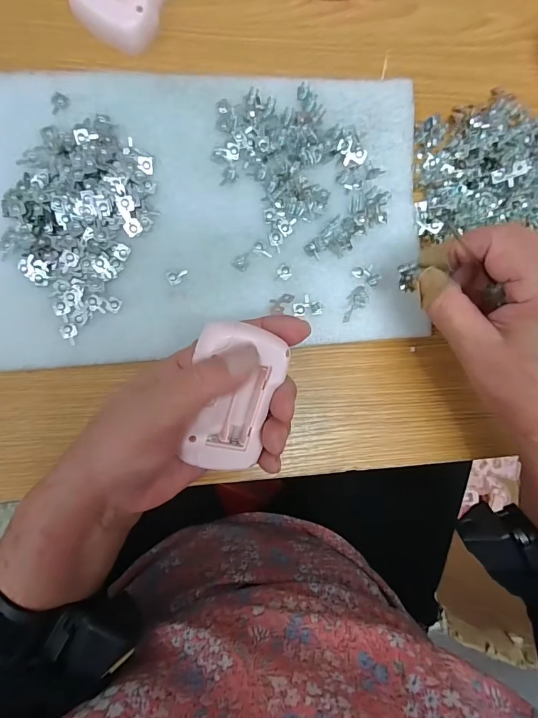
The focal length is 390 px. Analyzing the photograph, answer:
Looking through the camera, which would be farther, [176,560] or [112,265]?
[176,560]

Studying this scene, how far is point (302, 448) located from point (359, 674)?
0.461 ft

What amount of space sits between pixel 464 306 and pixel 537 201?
0.140 meters

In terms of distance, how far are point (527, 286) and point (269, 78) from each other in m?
0.219

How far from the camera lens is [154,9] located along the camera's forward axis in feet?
0.881

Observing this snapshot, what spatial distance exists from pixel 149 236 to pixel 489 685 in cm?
34.6

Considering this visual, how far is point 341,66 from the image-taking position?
1.009 ft

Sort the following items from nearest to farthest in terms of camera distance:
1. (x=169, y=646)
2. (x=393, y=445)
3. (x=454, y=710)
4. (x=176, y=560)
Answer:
(x=454, y=710)
(x=169, y=646)
(x=393, y=445)
(x=176, y=560)

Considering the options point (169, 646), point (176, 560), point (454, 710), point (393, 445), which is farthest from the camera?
point (176, 560)

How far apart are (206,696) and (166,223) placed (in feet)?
0.958

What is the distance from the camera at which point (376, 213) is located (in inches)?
11.52

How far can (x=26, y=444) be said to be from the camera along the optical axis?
0.247 m

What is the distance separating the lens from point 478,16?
1.085ft

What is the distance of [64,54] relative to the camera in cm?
26.1

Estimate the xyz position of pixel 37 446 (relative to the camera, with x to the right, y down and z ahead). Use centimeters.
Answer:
(-15.6, 5.9, 24.9)

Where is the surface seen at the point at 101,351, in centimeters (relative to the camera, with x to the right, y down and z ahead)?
(-11.2, -0.4, 25.2)

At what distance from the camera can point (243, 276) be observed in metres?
0.272

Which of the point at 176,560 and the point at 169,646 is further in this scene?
the point at 176,560

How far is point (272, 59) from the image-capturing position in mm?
296

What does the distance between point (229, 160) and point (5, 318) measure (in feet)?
0.593

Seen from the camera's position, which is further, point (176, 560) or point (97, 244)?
point (176, 560)

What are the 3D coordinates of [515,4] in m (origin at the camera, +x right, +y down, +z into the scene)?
(0.195, -0.282, 0.340)

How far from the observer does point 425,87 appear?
12.43 inches
